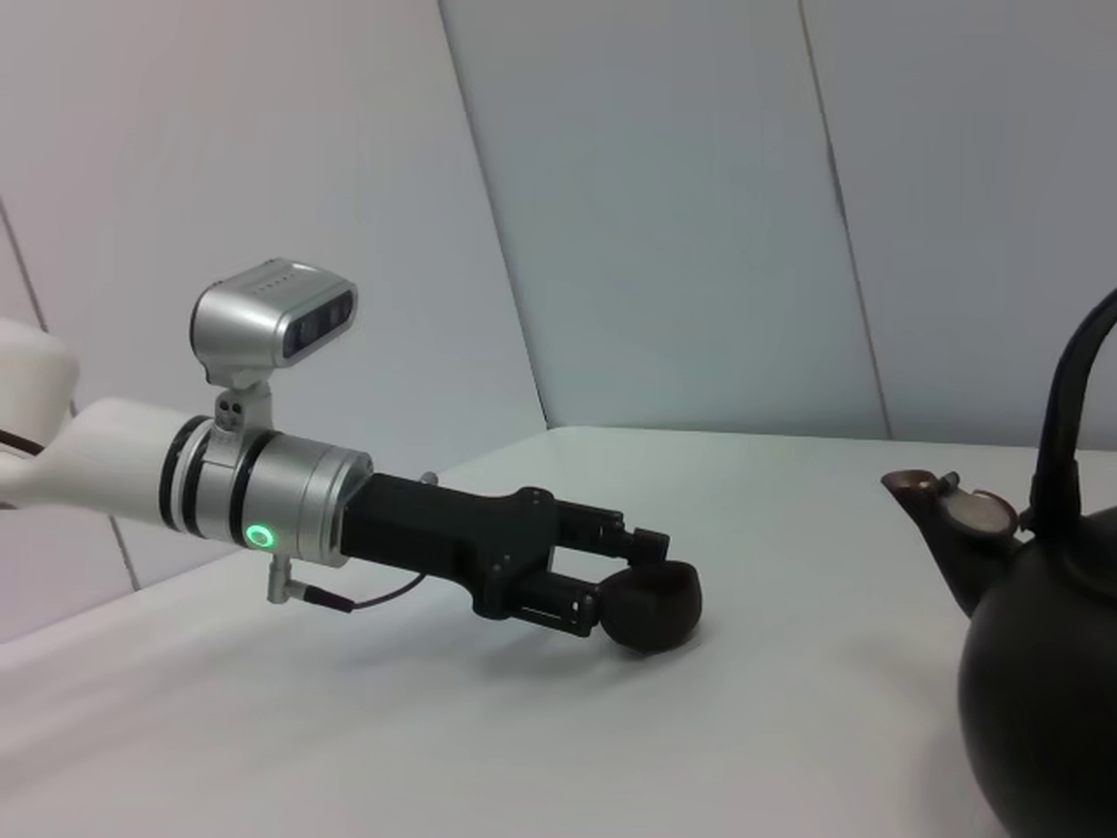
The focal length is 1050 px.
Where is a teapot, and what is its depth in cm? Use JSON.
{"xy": [1048, 716], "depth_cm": 25.4}
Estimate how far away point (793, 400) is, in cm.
80.3
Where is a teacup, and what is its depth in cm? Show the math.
Pixel: (657, 603)
Edges: (600, 616), (700, 601)
Span in pixels = sqrt((700 - 600)**2 + (616 - 601)**2) = 101 px
Real span ~ 4.7 cm
Distance from the camera = focal length * real span / span in pixels = 1050 * 4.7 / 101 = 48.9 cm
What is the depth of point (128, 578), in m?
0.819
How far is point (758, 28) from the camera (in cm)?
70.9
